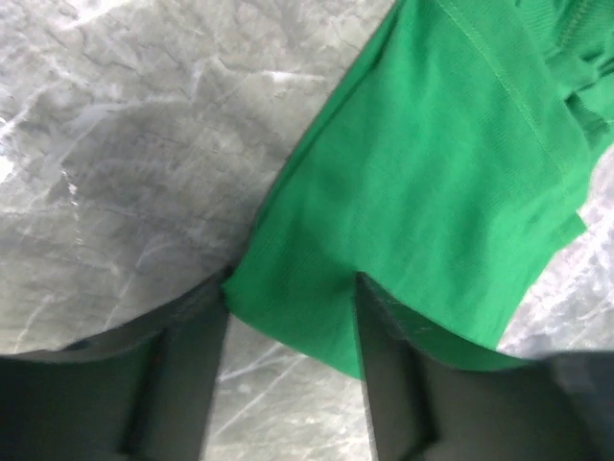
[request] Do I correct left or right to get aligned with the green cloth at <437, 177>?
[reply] right
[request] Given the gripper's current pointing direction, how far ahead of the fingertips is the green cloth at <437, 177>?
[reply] roughly 4.0 cm
